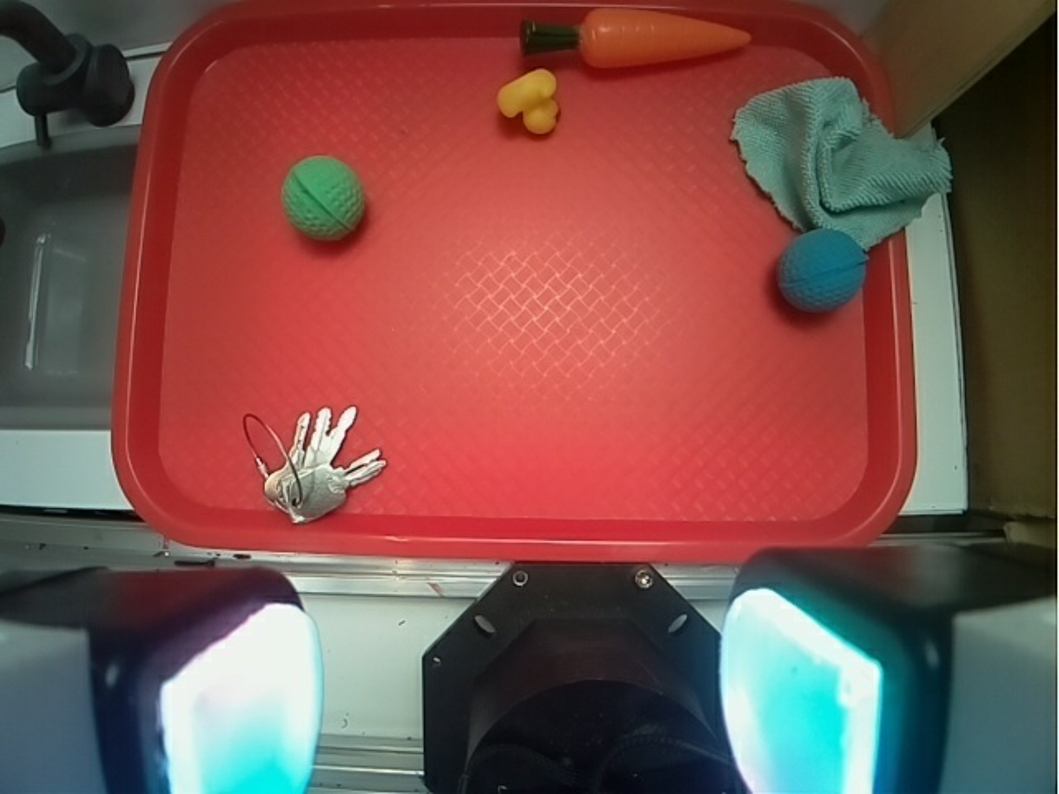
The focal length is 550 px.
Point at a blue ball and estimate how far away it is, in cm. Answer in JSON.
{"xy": [819, 270], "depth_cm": 24.6}
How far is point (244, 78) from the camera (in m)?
0.307
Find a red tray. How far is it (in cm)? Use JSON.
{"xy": [545, 399], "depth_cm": 28.3}
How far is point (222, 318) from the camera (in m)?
0.296
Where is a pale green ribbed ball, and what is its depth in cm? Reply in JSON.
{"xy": [321, 196], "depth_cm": 25.8}
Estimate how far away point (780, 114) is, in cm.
27.0
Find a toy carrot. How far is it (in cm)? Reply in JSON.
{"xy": [646, 37], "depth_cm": 27.7}
